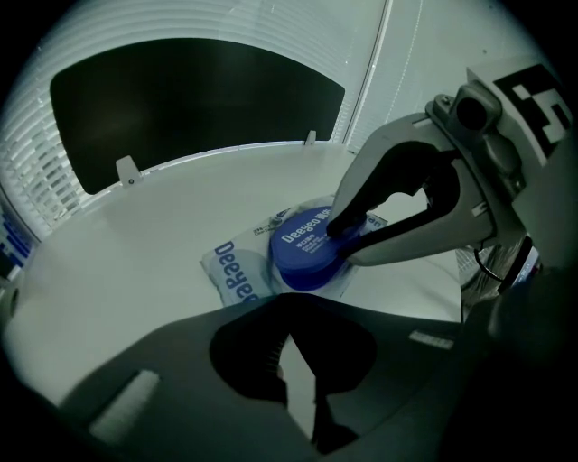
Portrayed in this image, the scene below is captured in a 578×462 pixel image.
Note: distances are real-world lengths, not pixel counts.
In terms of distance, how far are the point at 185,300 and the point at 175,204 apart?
0.136m

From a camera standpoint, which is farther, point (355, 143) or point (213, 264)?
point (355, 143)

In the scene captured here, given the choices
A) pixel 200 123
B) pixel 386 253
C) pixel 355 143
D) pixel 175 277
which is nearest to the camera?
pixel 386 253

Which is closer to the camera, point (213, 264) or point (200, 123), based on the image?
point (213, 264)

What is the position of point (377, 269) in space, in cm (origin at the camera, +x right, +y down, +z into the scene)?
(10.7, 4.9, 14.6)

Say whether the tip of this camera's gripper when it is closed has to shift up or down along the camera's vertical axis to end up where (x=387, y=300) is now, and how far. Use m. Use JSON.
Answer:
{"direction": "down", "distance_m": 0.025}

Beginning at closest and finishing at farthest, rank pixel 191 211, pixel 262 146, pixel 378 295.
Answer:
pixel 378 295, pixel 191 211, pixel 262 146

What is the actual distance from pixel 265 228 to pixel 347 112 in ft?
2.425

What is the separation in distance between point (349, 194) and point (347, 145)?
0.728 metres

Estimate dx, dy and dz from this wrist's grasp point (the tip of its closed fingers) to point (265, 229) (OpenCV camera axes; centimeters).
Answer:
(-3.3, -5.3, 3.0)

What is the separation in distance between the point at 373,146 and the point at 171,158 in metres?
0.340

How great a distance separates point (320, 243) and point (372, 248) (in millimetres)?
41

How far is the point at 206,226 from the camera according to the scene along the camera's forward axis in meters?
0.142

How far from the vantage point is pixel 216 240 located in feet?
0.435

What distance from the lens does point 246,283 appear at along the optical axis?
11.0 cm

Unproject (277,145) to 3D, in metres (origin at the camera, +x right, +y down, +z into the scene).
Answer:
(-0.036, -0.258, 0.380)

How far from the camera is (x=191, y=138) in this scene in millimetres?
212

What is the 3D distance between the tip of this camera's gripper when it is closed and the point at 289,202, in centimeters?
12.7

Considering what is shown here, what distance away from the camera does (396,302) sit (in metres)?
0.120

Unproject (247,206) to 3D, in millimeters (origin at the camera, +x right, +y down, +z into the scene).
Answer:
(-55, -31, 176)

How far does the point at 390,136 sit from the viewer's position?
2.68 inches

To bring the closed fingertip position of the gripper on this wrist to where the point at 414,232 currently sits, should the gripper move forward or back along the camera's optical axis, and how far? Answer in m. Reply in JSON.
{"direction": "back", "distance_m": 0.052}

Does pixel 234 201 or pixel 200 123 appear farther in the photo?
pixel 200 123

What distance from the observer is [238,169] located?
0.242 metres

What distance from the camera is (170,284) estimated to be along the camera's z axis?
0.305 ft

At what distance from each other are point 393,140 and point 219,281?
16.1 cm

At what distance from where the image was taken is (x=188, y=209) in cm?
15.3
